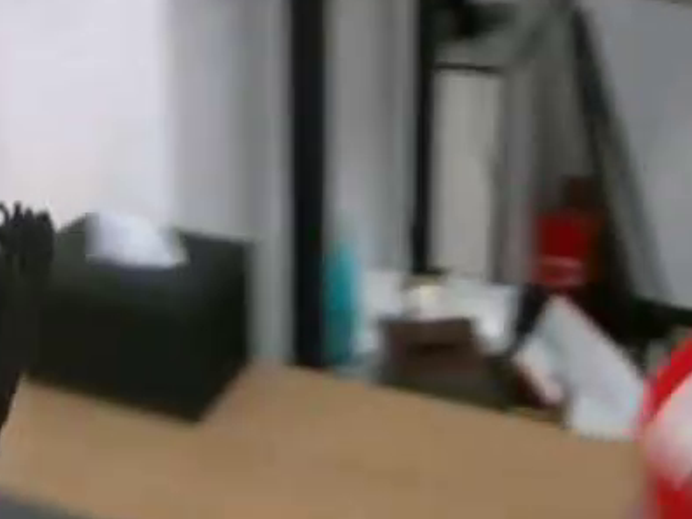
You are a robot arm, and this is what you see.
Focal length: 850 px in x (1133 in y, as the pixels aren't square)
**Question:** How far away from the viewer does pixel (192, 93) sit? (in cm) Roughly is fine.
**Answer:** Estimated at 87 cm.

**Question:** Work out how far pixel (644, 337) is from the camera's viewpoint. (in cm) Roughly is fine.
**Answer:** Maybe 247 cm.

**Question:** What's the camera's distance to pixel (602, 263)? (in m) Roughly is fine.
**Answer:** 2.79 m.

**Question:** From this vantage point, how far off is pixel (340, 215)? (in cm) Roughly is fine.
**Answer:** Its depth is about 111 cm.

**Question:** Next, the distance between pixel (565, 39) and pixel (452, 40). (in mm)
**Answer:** 870 mm or so.

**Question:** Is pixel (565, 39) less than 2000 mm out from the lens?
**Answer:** no

